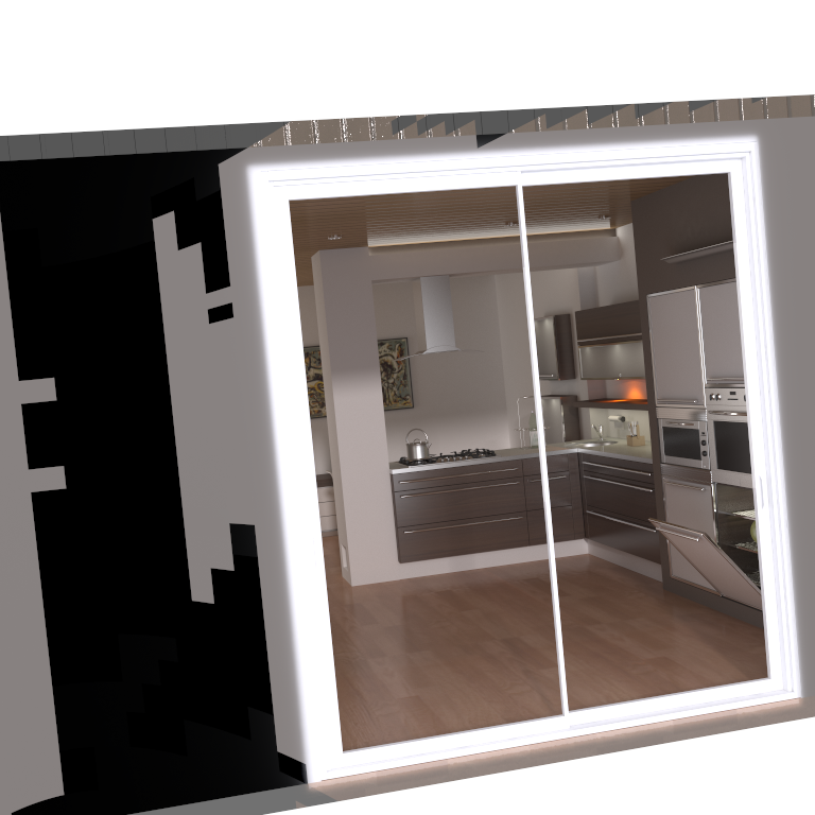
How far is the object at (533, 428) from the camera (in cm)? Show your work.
Opposite edges: (532, 412), (534, 447)
True size ~ 31.0 cm
Apparent size = sqrt((534 - 532)**2 + (447 - 412)**2) = 35 px
Focal length ~ 940 px
Depth = focal length * true size / apparent size = 940 * 31.0 / 35 = 832.6 cm
